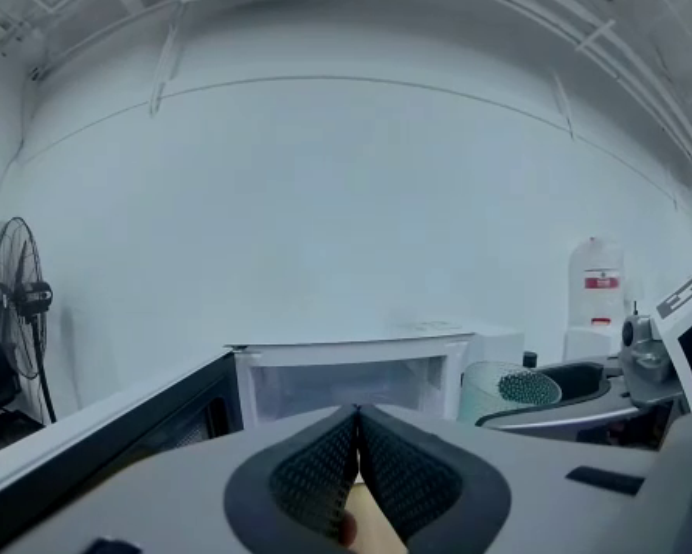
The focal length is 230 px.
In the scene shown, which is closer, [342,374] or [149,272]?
[342,374]

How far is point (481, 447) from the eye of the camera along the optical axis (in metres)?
0.059

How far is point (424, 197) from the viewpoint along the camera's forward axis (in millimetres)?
978

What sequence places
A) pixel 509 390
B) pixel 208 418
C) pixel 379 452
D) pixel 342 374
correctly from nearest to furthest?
1. pixel 379 452
2. pixel 509 390
3. pixel 208 418
4. pixel 342 374

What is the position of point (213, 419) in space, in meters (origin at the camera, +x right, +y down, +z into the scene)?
(-0.145, 0.153, 0.209)

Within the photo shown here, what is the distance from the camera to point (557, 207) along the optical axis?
104.8 cm

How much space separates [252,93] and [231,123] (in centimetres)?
19.3

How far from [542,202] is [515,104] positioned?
2.171 feet

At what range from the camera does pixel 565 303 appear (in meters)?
1.018

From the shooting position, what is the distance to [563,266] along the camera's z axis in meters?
1.030

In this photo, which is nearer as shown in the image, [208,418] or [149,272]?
[208,418]

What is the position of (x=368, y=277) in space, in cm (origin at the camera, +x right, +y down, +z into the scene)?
(9.1, -0.1, 94.0)

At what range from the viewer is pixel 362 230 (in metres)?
0.948

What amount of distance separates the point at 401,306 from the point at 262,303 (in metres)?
0.561

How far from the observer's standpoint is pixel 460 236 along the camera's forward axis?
3.217ft

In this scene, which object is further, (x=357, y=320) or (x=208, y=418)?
(x=357, y=320)

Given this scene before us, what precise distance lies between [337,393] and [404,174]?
906mm

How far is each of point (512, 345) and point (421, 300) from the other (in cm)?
66.5

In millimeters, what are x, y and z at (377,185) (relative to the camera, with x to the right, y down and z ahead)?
(134, -393, 965)

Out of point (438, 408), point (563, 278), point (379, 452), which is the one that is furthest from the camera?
point (563, 278)

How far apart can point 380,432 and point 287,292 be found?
2.848 ft

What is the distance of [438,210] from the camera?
38.55 inches

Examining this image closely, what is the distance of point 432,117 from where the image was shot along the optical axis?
1.013 metres
